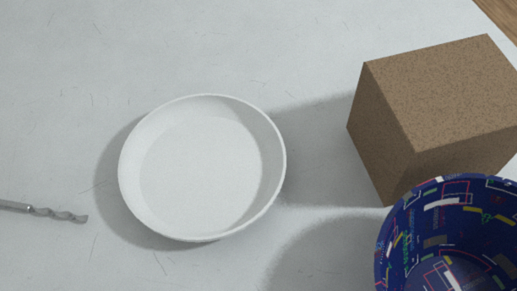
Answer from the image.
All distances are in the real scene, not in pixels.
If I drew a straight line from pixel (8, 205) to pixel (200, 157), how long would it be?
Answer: Approximately 13.6 cm.
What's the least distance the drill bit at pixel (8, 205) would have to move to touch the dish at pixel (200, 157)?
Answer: Approximately 3.0 cm.
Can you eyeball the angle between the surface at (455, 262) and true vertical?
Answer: Approximately 90 deg.
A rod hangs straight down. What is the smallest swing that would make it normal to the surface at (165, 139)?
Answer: Approximately 0 deg.
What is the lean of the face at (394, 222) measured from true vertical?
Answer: Approximately 20 deg.
